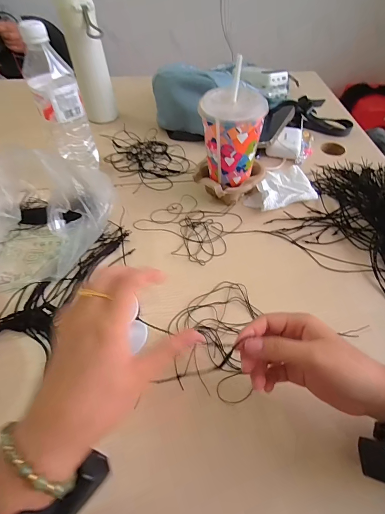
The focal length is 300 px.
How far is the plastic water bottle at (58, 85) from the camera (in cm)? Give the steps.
Edge pixels: (23, 20), (92, 168)
Real size ≈ 26.8 cm
Size in the image = √((92 - 23)² + (168 - 20)²) = 163 px
Depth = focal length · real size / size in the image = 300 · 26.8 / 163 = 49.3 cm
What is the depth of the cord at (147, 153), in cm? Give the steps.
Edge pixels: (100, 135), (191, 172)
Real size ≈ 19.6 cm
Size in the image = √((191 - 100)² + (172 - 135)²) = 98 px
Depth = focal length · real size / size in the image = 300 · 19.6 / 98 = 60.0 cm
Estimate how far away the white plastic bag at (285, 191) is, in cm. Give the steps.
Edge pixels: (243, 203), (313, 187)
Real size ≈ 12.7 cm
Size in the image = √((313 - 243)² + (203 - 187)²) = 72 px
Depth = focal length · real size / size in the image = 300 · 12.7 / 72 = 52.9 cm
